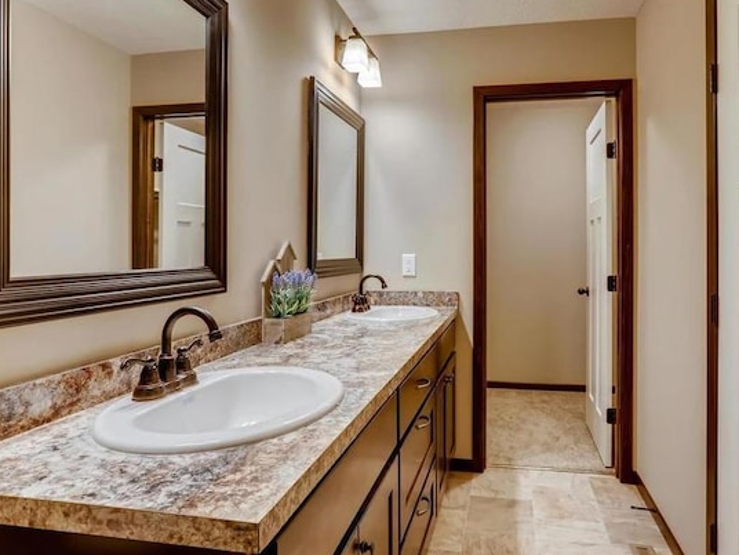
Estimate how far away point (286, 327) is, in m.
1.570
